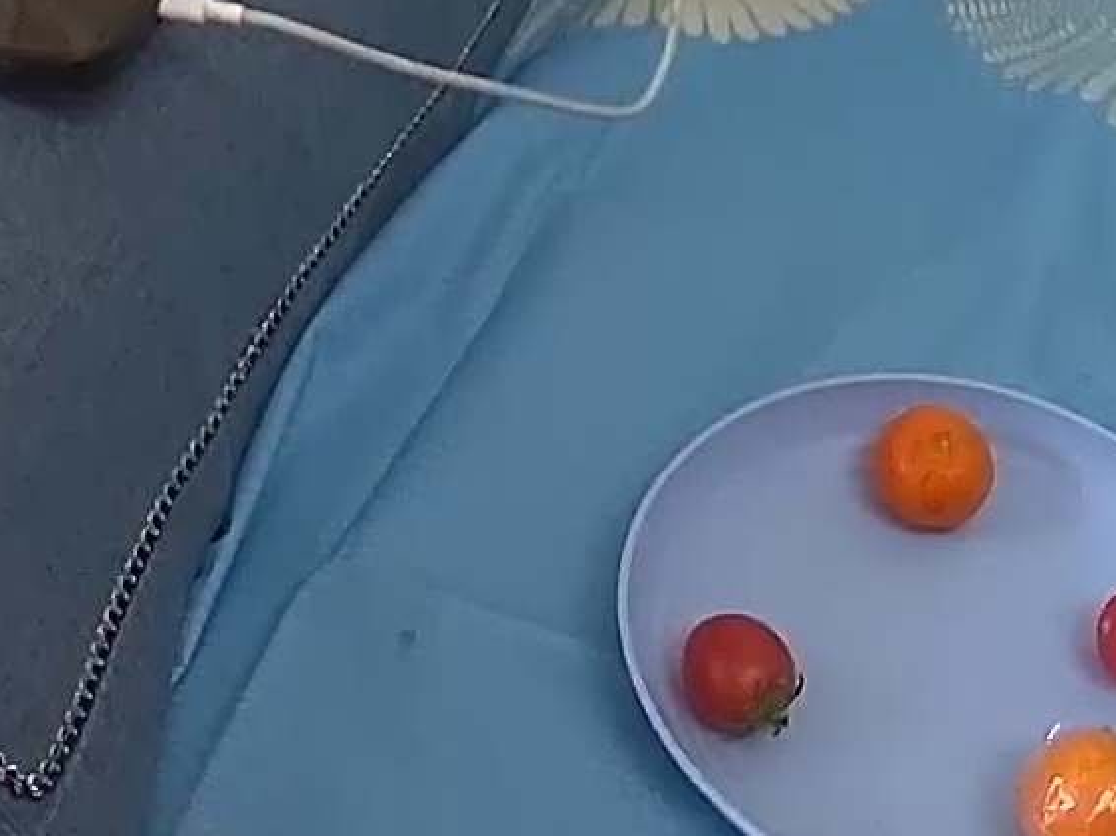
> Suppose the tomato at 734,676 got nudged directly away from the orange at 932,462. Would it move to the right or left in the image?
Left.
> A robot computes the horizontal offset from the orange at 932,462 to the tomato at 734,676 in image pixels, with x increasing rightward. Is that offset negative or positive?
Negative.
